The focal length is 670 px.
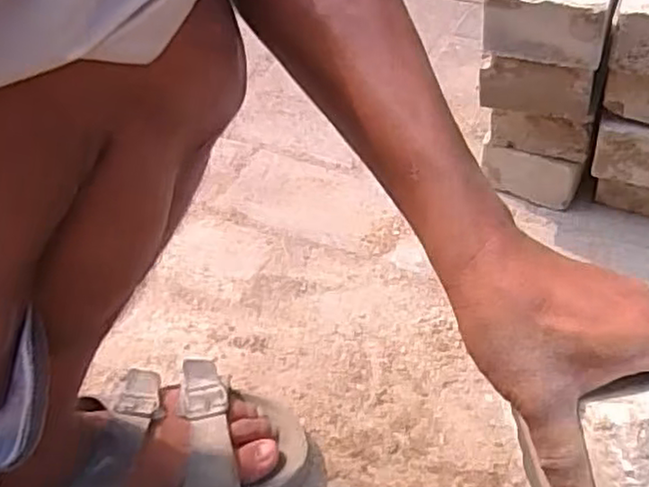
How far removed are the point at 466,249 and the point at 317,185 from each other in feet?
1.64

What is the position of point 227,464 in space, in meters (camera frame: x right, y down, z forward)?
(-0.065, 0.162, 0.545)

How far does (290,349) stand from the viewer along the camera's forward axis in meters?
0.65

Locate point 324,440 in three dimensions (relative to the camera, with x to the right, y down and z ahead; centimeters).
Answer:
(0.6, 16.1, 58.4)

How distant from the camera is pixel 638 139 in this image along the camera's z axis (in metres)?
0.58

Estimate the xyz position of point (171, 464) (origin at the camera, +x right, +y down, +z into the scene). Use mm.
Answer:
(-102, 156, 532)

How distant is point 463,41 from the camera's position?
0.93 m

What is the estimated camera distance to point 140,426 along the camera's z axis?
54.6 centimetres

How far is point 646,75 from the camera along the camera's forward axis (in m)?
0.53

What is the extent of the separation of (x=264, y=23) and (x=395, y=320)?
1.272 feet

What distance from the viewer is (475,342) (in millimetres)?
290

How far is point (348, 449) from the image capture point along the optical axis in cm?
57.6

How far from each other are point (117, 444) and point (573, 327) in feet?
1.21

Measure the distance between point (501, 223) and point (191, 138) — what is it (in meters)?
0.15

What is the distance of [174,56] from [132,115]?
34 millimetres

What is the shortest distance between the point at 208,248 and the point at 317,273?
11.7 centimetres

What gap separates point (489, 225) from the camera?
287 mm

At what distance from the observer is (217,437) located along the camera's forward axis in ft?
1.83
